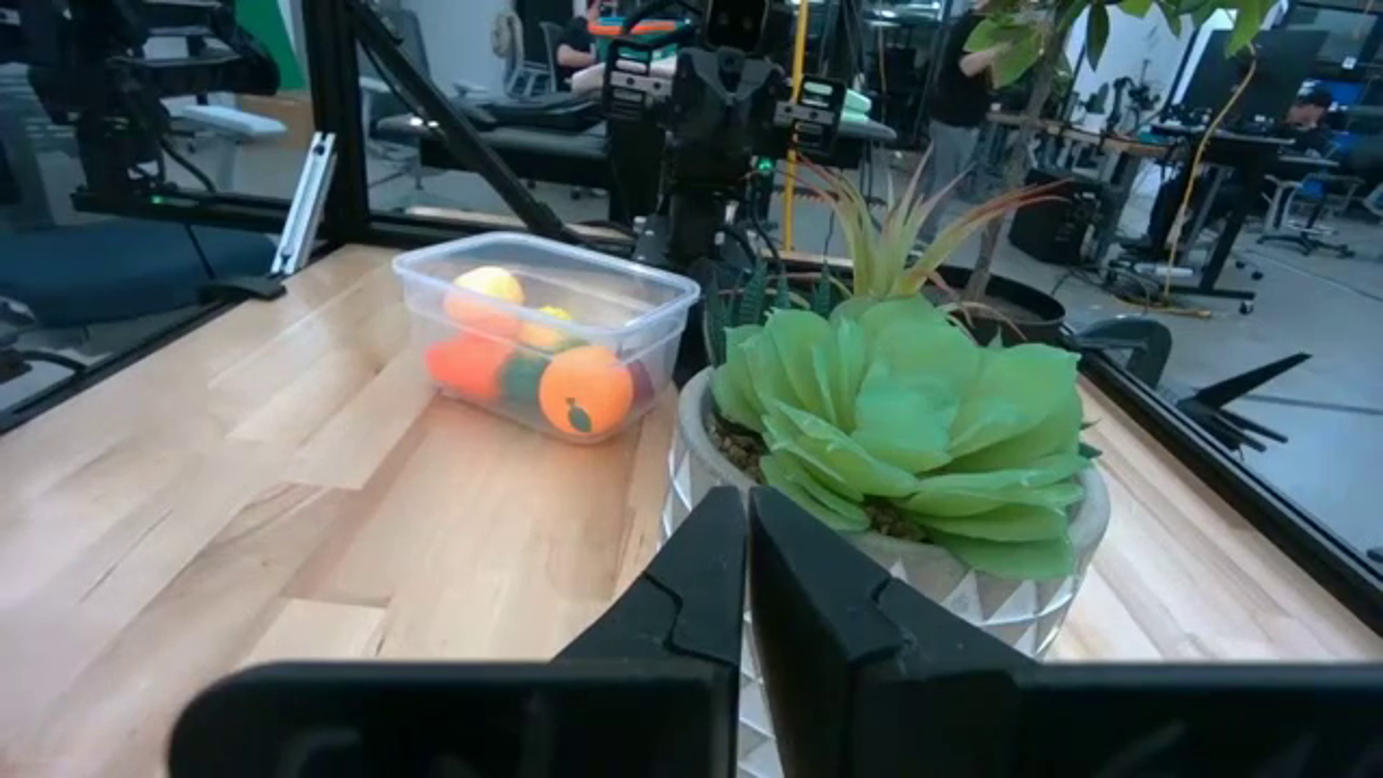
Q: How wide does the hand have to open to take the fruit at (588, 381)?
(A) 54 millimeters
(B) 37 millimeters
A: (A)
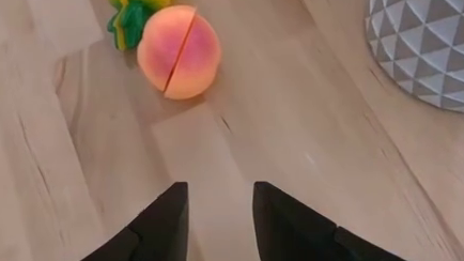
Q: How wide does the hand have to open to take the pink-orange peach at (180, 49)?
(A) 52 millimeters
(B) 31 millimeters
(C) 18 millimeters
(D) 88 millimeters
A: (A)
